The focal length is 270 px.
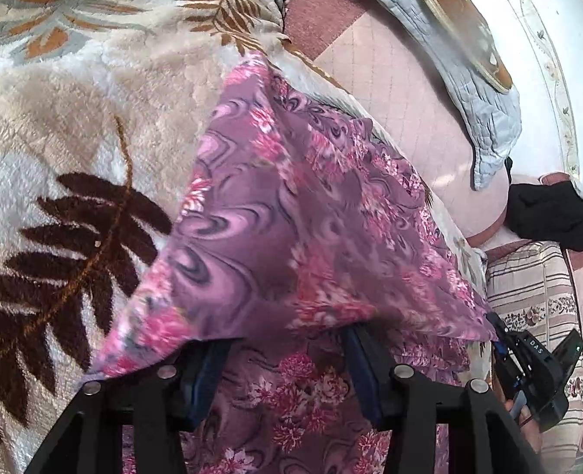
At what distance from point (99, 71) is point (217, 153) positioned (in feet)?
0.288

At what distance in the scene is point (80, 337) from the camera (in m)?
0.072

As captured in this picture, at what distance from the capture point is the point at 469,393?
2.33 inches

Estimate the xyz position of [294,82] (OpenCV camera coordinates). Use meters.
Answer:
(0.004, -0.165, 0.253)

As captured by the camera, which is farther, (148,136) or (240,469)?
(148,136)

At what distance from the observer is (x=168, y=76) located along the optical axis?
13.6 cm

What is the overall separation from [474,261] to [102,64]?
2.579ft

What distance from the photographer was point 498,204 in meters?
0.551

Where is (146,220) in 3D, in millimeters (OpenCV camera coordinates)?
(-64, -8, 106)

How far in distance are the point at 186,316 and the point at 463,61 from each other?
44.6 centimetres

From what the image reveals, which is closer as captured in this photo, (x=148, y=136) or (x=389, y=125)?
(x=148, y=136)

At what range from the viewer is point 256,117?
5.84 inches

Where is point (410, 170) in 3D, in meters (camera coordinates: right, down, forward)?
(0.151, -0.086, 0.311)

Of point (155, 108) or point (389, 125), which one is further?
point (389, 125)

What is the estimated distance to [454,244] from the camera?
47.1cm

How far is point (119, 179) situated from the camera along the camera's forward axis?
0.100m

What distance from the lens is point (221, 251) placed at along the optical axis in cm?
10.1

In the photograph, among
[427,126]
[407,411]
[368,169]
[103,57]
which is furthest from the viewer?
[427,126]

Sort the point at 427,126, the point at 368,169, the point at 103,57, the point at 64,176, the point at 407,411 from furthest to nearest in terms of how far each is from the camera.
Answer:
the point at 427,126, the point at 368,169, the point at 103,57, the point at 64,176, the point at 407,411

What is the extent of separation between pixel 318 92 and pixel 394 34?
0.201m

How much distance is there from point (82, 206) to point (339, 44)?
1.363ft

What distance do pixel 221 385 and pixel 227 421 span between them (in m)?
0.018

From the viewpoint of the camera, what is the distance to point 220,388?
0.335 ft
